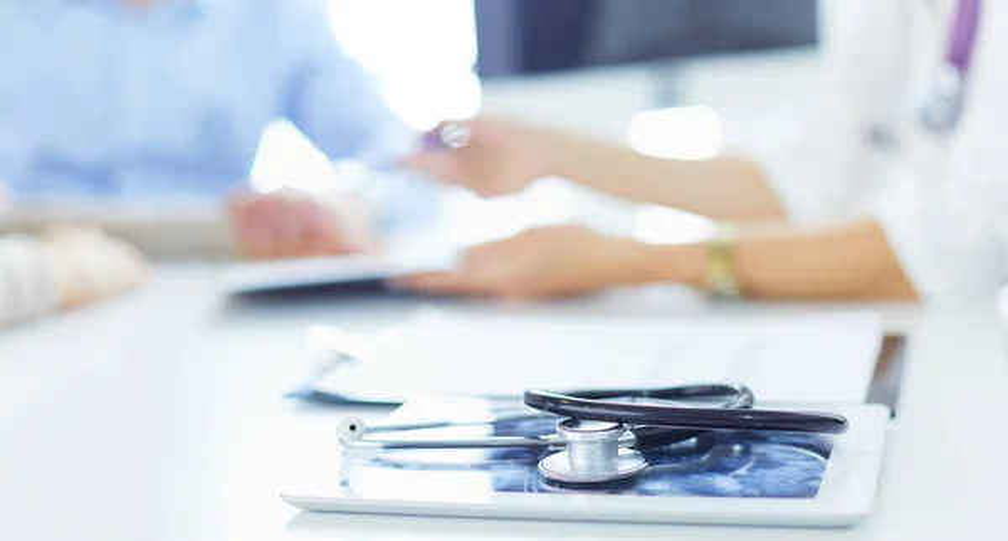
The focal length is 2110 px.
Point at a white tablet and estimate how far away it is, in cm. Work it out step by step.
Location: (640, 498)
Edge pixels: (283, 498), (877, 472)
Size in the image = √((877 − 283)² + (498 − 472)²) = 595 px
Real size ≈ 25.1 cm
Distance from the camera = focal length × real size ÷ size in the image = 2110 × 25.1 ÷ 595 = 89.0 cm
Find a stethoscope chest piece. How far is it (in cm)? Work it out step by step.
Location: (592, 454)
Edge pixels: (540, 461), (640, 454)
Size in the image = √((640 − 540)² + (461 − 454)²) = 100 px
Real size ≈ 4.3 cm
Distance from the camera = focal length × real size ÷ size in the image = 2110 × 4.3 ÷ 100 = 90.7 cm
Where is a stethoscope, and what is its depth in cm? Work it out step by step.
Location: (607, 425)
Edge pixels: (345, 446), (839, 415)
Size in the image = √((839 − 345)² + (446 − 415)²) = 495 px
Real size ≈ 20.9 cm
Distance from the camera = focal length × real size ÷ size in the image = 2110 × 20.9 ÷ 495 = 89.1 cm
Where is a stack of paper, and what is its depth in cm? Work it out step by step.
Location: (615, 358)
Edge pixels: (318, 388), (877, 353)
Size in the image = √((877 − 318)² + (388 − 353)²) = 560 px
Real size ≈ 30.9 cm
Distance from the camera = focal length × real size ÷ size in the image = 2110 × 30.9 ÷ 560 = 116.4 cm
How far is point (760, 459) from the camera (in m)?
0.911
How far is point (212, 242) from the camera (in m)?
1.920
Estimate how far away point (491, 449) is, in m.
0.945
